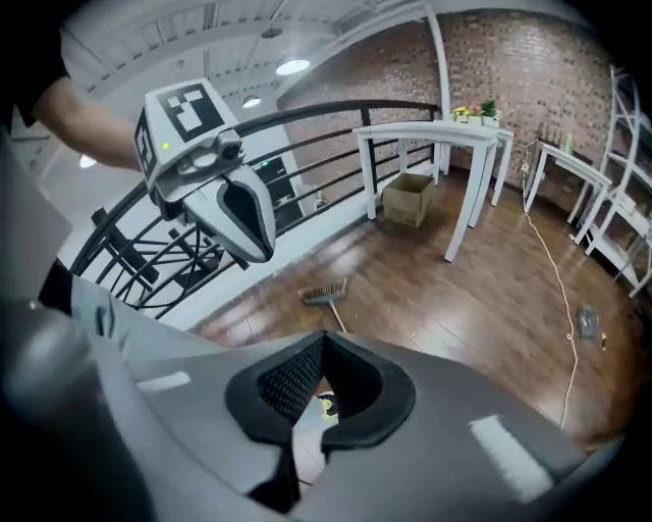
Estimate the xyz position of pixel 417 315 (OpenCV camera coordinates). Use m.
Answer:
(0.439, 0.281, 0.676)

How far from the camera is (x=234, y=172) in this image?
14.2 cm

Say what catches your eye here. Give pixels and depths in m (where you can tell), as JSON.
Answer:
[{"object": "red brick wall", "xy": [509, 60]}, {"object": "cardboard box", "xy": [406, 199], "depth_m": 0.952}]

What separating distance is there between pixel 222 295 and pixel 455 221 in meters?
1.904

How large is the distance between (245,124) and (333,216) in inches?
34.15

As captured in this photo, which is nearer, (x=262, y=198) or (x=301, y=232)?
(x=262, y=198)

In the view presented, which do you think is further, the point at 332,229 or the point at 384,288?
the point at 332,229

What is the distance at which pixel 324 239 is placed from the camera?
4.102ft

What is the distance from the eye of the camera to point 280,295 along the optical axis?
0.975 metres

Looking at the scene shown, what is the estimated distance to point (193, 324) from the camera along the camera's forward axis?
95.3cm

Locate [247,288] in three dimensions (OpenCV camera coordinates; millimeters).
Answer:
(-623, 222, 1085)

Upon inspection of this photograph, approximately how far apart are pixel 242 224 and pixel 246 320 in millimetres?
979

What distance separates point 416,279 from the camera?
80.8cm

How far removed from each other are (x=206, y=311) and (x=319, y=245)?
1.051 m

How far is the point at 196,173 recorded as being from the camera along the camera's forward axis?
0.113m

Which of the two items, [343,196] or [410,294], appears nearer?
[410,294]

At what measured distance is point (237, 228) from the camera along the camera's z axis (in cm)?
13.7

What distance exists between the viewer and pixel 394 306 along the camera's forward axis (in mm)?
745
